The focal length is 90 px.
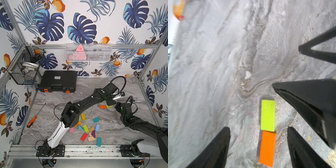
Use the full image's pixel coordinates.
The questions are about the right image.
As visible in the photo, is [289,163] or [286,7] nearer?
[289,163]

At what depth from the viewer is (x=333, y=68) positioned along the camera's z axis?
17.8 cm

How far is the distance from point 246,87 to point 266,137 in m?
0.113

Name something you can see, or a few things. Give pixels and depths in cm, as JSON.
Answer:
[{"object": "orange block", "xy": [267, 148], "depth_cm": 19.7}, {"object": "green block", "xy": [268, 115], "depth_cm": 20.1}]

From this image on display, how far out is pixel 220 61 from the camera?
278mm

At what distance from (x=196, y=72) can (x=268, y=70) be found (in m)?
0.230

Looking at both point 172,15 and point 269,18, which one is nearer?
point 269,18

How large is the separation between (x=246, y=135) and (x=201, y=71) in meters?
0.218

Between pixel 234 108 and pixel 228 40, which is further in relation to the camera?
pixel 228 40

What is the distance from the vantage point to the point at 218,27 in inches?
11.53

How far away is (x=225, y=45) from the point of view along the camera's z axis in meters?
0.277

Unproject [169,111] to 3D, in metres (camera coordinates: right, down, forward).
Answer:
(-0.265, 0.082, 0.329)

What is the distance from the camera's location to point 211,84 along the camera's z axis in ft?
0.922

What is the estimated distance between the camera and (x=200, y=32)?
31.7 centimetres

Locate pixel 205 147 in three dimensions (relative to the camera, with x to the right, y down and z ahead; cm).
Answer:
(-12.3, 15.6, 26.8)

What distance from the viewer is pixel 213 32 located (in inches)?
11.73

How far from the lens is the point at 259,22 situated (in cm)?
24.6

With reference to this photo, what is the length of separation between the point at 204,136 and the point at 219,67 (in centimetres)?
18.0
